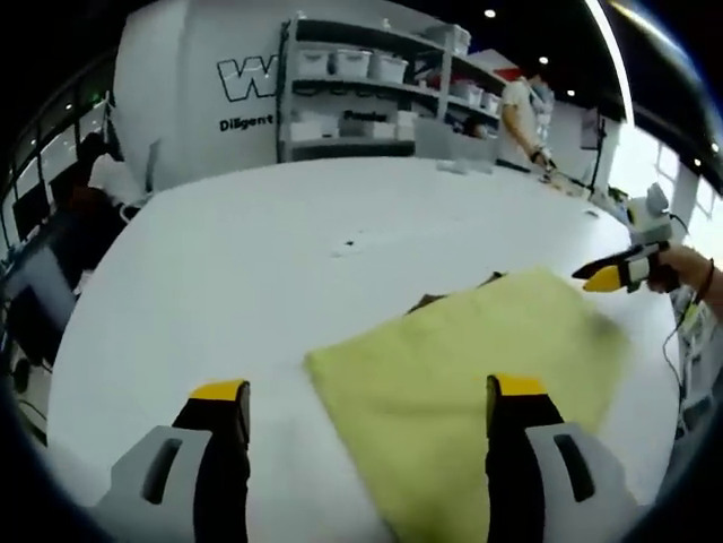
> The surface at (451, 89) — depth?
The camera is separated from the surface at (451, 89) by 2.160 m.
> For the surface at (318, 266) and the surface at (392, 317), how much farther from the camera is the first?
The additional distance from the camera to the surface at (318, 266), beyond the surface at (392, 317), is 0.057 m.
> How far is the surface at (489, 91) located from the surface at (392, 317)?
The Euclidean distance from the surface at (489, 91) to the surface at (392, 317) measures 3.888 m.
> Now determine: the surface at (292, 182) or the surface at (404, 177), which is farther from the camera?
Depth comparison of the surface at (292, 182) and the surface at (404, 177): the farther is the surface at (404, 177).
